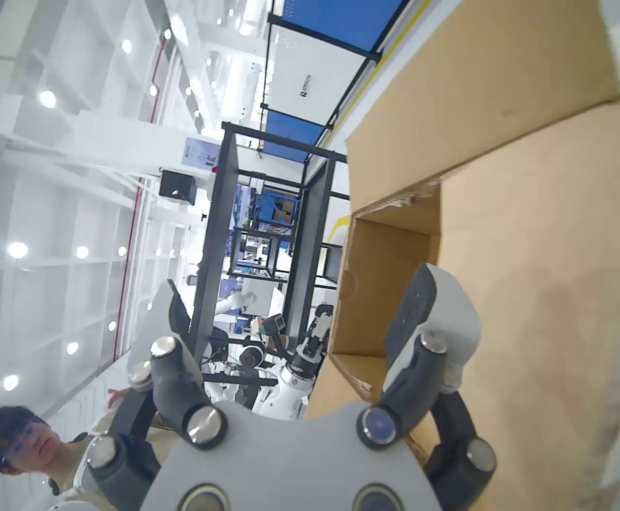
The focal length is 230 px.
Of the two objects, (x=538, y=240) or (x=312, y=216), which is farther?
(x=312, y=216)

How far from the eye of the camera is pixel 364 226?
370mm

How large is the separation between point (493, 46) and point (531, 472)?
9.36 inches

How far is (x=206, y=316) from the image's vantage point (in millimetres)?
792

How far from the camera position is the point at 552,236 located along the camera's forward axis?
108 mm

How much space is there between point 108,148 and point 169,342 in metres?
4.229

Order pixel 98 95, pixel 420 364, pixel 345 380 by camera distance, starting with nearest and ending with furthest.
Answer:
pixel 420 364 → pixel 345 380 → pixel 98 95

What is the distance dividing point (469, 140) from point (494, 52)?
54mm

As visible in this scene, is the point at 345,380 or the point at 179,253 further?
the point at 179,253

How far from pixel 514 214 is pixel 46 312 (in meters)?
5.258

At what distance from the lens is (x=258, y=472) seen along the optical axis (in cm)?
4.8

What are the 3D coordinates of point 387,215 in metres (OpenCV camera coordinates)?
(0.116, -0.054, 0.323)

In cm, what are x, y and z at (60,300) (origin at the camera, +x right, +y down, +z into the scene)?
(-392.0, 71.5, 358.9)

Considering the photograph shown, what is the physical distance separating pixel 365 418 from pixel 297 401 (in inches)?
18.59

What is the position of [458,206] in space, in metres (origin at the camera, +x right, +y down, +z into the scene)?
(0.118, -0.037, 0.173)

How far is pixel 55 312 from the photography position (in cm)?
353.3

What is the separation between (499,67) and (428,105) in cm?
6.5

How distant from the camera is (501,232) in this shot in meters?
0.137

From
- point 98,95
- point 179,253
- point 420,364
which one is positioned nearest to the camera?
point 420,364

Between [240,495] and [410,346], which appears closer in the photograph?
[240,495]

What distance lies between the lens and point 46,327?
3.387m

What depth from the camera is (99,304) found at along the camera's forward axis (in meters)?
4.419

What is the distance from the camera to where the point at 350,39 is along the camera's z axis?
83.23 inches
